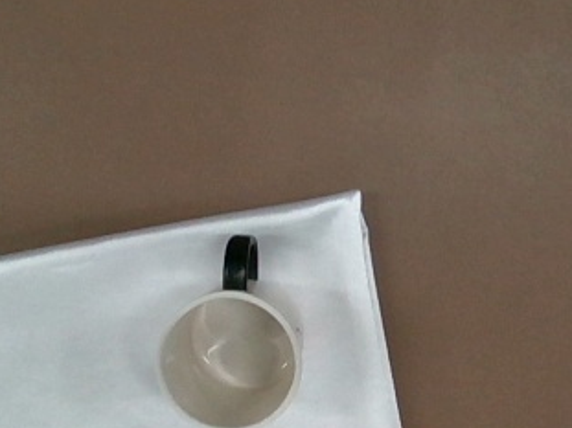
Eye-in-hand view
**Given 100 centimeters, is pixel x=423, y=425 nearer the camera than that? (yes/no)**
Yes.

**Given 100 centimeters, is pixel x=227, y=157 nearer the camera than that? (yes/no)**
Yes.

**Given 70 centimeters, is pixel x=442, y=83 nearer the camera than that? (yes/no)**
Yes.

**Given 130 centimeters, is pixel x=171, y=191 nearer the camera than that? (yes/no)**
Yes.

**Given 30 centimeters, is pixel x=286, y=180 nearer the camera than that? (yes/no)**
No.

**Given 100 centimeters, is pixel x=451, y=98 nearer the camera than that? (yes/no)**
Yes.

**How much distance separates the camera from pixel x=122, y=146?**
55.5 centimeters.

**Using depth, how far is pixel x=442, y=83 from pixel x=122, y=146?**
24.6 centimeters.

